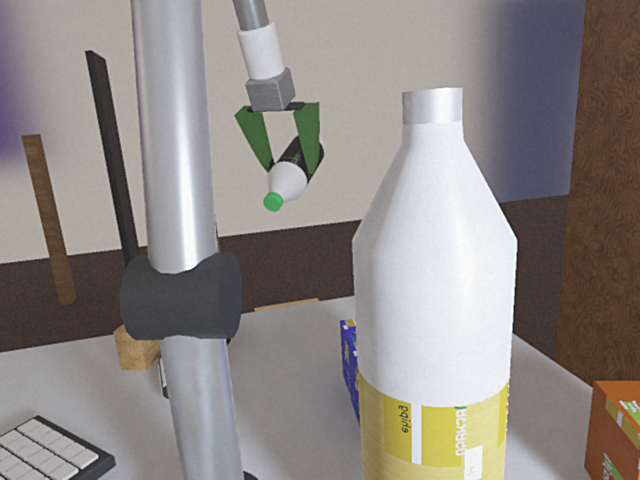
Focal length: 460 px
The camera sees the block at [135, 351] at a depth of 578 mm.
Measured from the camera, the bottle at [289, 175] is 735 mm away.
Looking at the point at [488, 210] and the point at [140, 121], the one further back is the point at [140, 121].
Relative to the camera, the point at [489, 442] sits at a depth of 248 mm.
